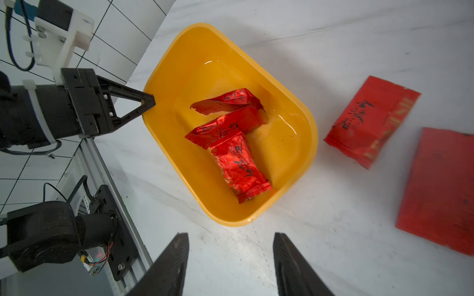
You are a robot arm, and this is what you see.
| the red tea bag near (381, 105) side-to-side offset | 0.175 meters to the right |
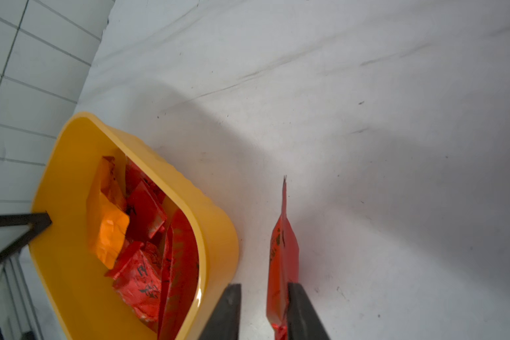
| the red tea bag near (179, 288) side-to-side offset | 0.074 meters to the left |
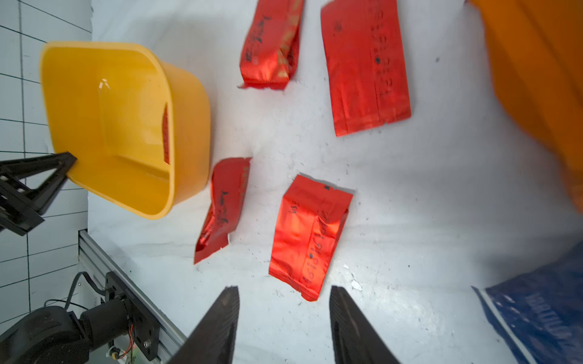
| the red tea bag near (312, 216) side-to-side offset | 0.022 meters to the right |
